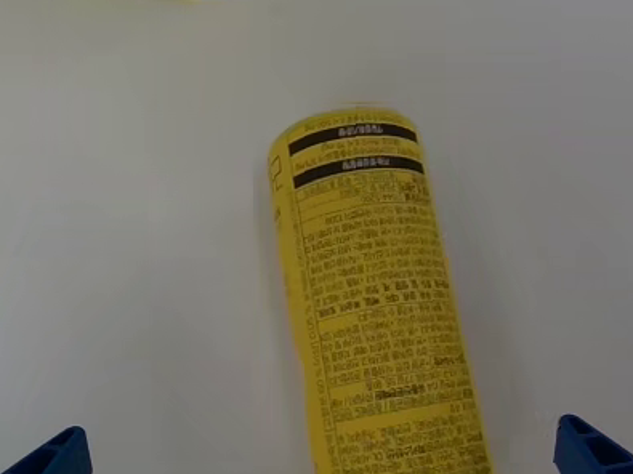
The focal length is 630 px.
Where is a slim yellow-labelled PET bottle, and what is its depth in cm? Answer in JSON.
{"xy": [387, 375], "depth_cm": 20.6}
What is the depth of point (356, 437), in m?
0.205
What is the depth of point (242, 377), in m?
0.270
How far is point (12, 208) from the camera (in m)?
0.307
